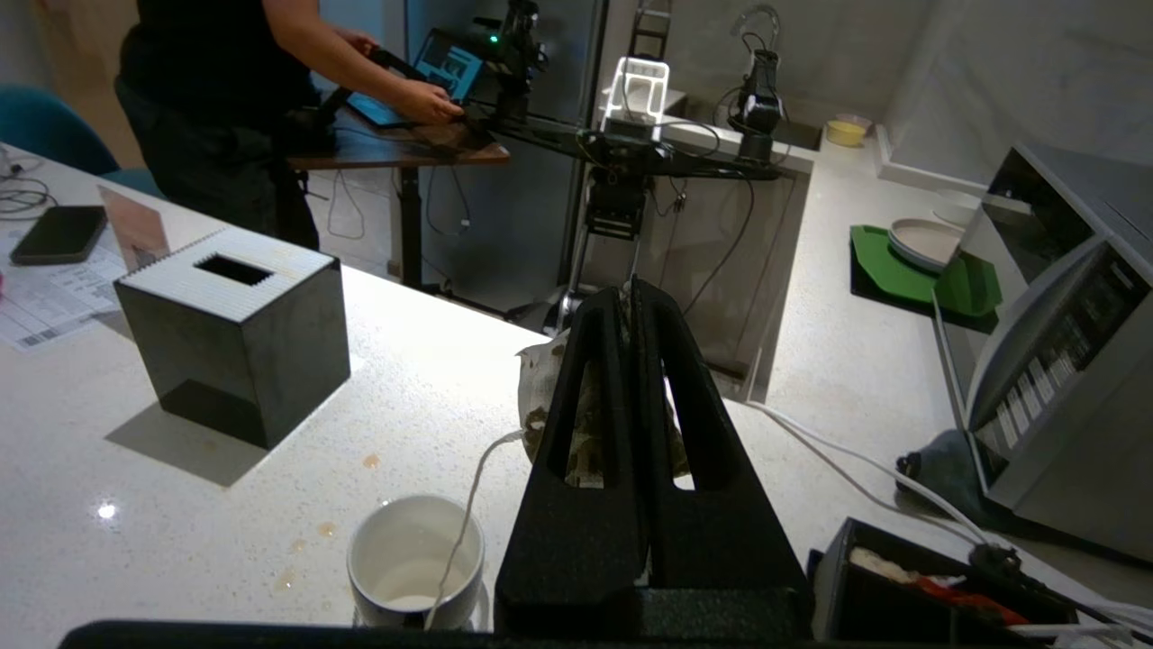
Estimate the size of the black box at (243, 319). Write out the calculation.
Actual size ≈ 21.0 cm
Opposite edges: (210, 235), (289, 432)
Apparent size = sqrt((289 - 210)^2 + (432 - 235)^2) = 212 px
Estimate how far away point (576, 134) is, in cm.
148.5
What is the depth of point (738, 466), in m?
0.084
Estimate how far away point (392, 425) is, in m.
0.616
